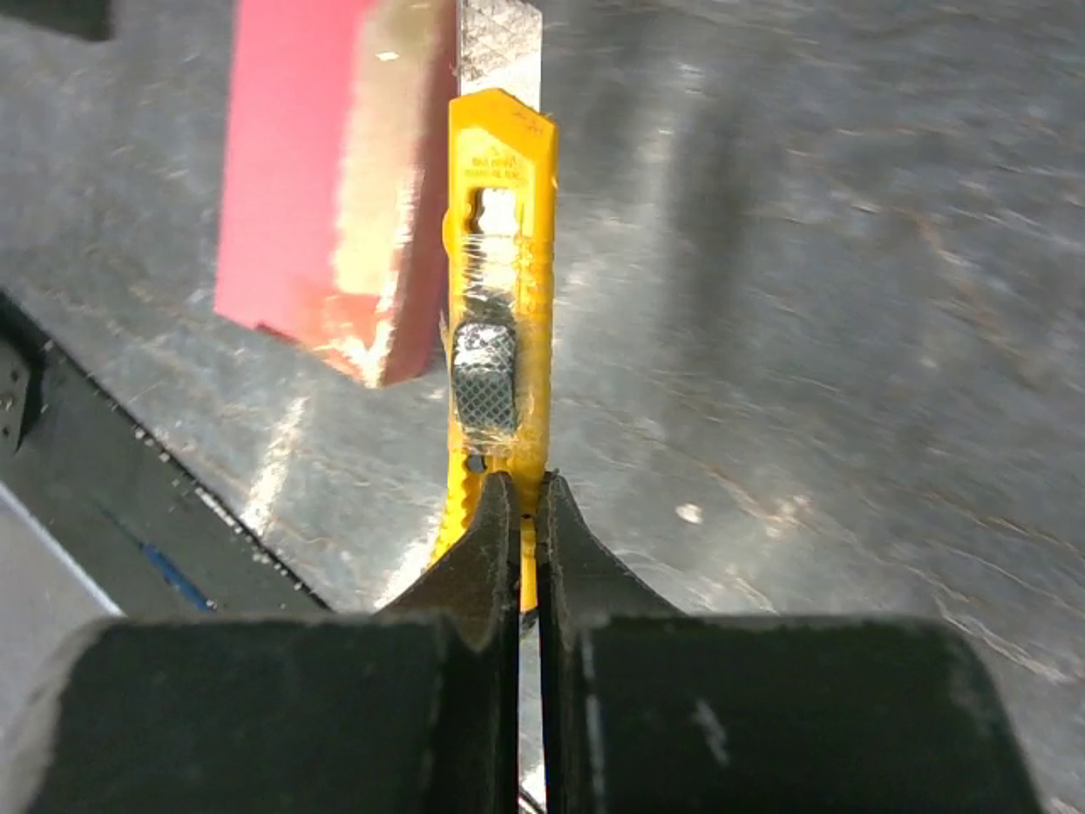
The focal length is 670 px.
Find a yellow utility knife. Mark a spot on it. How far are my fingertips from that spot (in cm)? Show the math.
Where the fingertips would meet: at (529, 489), depth ≈ 14.9 cm
Yellow utility knife: at (502, 144), depth ≈ 12.5 cm
Ahead = object depth − fingertip depth = 12.5 − 14.9 = -2.4 cm
Right of the fingertips ≈ -0.5 cm
Down from the fingertips ≈ -6.8 cm
Distance = √(ahead² + right² + down²) = √((-2.4)² + (-0.5)² + (-6.8)²) = 7.2 cm
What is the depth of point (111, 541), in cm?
35.8
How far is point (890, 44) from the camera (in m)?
0.158
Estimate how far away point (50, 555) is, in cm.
39.3
